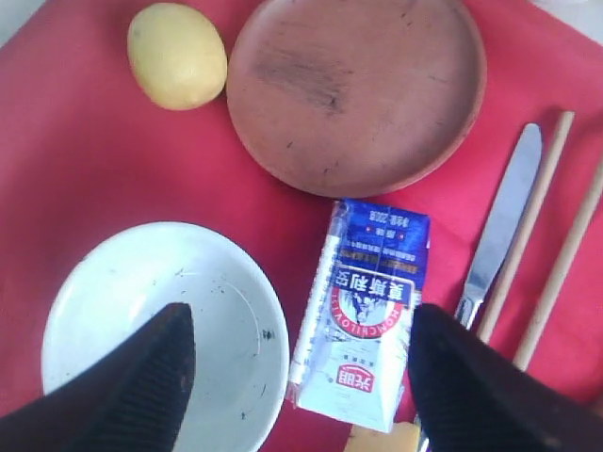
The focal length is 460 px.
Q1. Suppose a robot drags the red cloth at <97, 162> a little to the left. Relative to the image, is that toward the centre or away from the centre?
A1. away from the centre

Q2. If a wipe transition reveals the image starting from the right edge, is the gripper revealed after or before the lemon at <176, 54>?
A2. before

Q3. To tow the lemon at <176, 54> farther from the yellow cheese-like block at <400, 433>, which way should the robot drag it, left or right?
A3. left

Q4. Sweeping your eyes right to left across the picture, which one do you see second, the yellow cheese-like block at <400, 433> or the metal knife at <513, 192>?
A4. the yellow cheese-like block

